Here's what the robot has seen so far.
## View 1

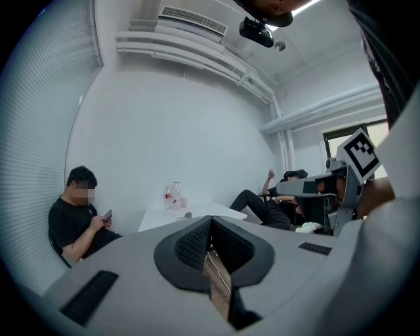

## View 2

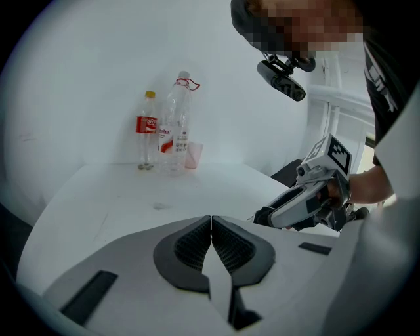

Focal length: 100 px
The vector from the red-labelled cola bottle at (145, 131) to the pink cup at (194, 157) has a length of 0.19 meters.
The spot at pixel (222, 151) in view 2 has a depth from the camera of 0.48 meters.
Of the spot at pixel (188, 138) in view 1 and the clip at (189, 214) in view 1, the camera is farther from the spot at pixel (188, 138) in view 1.
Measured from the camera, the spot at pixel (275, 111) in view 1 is 1.87 meters away.
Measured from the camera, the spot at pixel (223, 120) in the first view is 1.54 meters away.
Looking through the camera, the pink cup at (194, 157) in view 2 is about 0.37 meters away.
